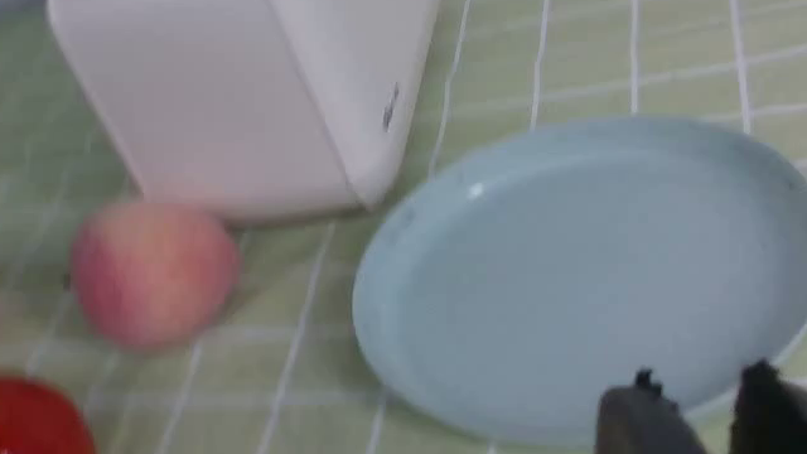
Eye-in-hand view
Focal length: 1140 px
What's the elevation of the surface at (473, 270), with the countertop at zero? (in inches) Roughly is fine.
0
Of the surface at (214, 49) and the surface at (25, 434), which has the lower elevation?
surface at (25, 434)
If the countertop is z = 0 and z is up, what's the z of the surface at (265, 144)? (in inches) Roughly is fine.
3
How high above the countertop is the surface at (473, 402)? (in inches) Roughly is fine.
0
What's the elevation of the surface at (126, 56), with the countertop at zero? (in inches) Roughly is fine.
5
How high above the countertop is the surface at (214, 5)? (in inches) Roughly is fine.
6
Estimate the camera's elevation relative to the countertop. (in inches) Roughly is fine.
13
